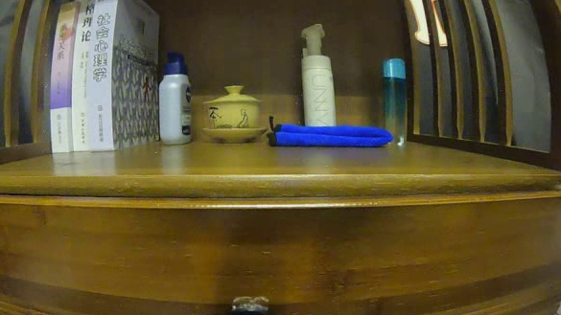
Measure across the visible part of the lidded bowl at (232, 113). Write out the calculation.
True span ≈ 7.1 cm
Opposite edges: (206, 114), (262, 114)
Apparent span = 262 - 206 = 56 px
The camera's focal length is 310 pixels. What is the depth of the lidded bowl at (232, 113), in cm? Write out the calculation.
Distance from the camera = focal length × true span / apparent span = 310 × 7.1 / 56 = 39.3 cm
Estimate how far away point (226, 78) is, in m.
0.48
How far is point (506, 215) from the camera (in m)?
0.14
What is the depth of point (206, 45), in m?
0.47
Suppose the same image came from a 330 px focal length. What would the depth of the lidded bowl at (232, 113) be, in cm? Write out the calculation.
Distance from the camera = focal length × true span / apparent span = 330 × 7.1 / 56 = 41.8 cm
